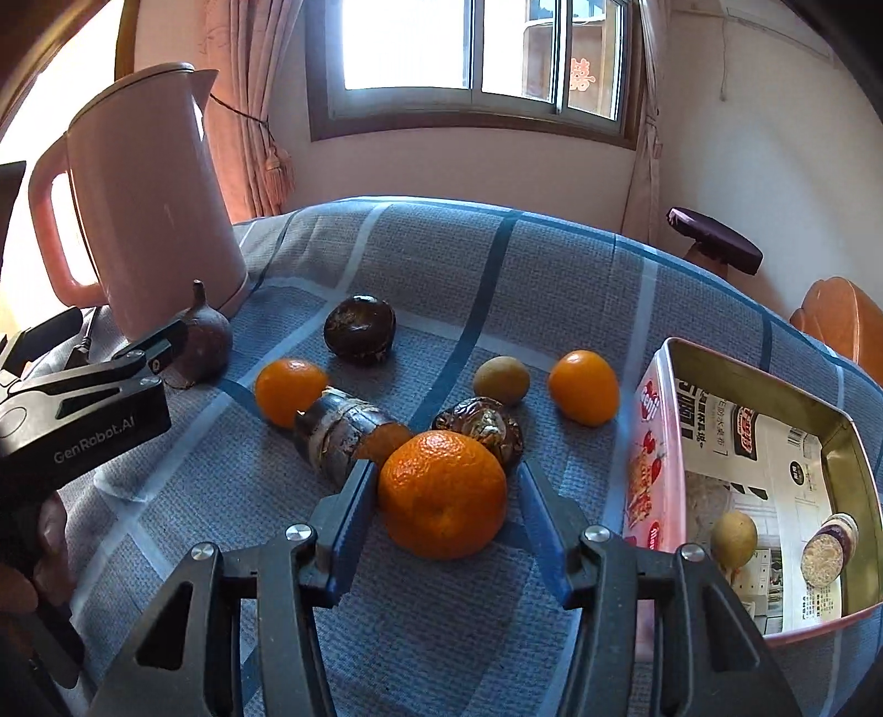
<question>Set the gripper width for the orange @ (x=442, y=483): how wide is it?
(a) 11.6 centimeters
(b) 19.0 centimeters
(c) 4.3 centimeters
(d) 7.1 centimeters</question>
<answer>c</answer>
